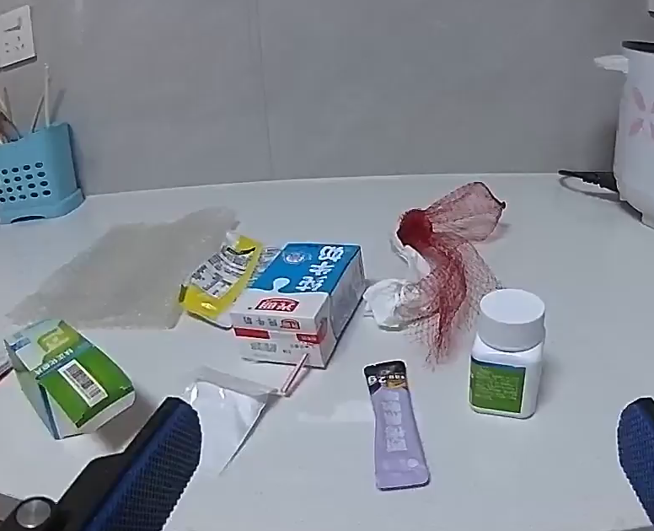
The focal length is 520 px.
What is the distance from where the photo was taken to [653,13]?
0.528m

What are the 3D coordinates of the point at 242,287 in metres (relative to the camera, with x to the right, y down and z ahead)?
(-0.072, 0.019, 0.433)

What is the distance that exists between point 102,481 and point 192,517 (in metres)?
0.192

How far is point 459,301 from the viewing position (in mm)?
382

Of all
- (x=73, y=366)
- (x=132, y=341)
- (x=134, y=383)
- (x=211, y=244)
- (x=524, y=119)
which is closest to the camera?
(x=73, y=366)

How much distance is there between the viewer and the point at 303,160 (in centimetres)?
70.4

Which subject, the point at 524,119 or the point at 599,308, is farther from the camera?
the point at 524,119

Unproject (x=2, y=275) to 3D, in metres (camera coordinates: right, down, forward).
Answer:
(-0.406, 0.012, 0.552)

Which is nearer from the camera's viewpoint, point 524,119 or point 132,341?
point 132,341

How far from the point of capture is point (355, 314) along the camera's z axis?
0.401m

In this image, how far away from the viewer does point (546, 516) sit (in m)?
0.216

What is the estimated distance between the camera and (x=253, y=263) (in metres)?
0.452

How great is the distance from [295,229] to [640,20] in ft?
1.712

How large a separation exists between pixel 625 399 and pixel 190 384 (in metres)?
0.286

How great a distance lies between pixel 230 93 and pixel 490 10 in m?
0.358

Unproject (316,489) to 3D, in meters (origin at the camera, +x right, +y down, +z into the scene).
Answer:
(-0.009, 0.117, 0.255)

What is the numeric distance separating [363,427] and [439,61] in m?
0.494

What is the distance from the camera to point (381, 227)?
54.8 cm

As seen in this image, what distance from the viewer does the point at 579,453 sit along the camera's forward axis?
24.7 centimetres

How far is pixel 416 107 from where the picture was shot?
647mm

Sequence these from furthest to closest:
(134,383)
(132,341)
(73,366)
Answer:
(132,341) > (134,383) > (73,366)

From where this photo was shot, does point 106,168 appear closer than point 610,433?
No

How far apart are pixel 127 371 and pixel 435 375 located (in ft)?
0.736
